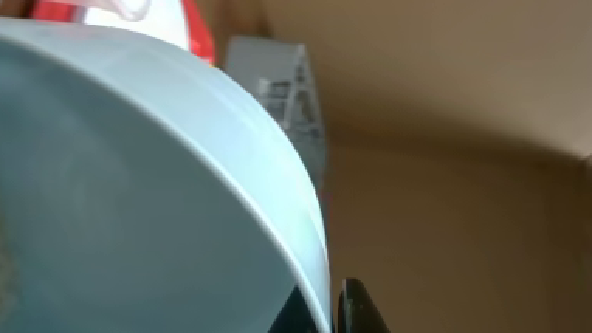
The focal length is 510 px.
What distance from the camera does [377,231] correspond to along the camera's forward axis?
1195 mm

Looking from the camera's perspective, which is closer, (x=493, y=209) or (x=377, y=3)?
(x=377, y=3)

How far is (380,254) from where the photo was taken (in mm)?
1178

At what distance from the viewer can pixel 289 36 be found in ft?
2.779

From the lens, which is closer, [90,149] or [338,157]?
[90,149]

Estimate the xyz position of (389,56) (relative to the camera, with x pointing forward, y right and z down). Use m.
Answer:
(0.839, 0.161, -0.188)

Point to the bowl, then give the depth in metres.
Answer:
(70, 217), 0.143 metres

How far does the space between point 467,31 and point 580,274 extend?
0.657 metres

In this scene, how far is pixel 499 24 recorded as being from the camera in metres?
0.697

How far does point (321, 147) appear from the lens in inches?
44.85

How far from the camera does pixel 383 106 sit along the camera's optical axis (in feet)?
3.353

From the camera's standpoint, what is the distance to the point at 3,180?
0.137 metres

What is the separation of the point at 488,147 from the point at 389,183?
0.815ft

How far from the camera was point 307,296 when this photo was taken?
76 millimetres

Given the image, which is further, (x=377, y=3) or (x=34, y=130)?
(x=377, y=3)

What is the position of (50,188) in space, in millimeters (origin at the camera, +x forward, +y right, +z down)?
(140, -65, 6)

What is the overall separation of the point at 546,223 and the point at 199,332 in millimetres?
1127

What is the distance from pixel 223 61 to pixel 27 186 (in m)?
0.584
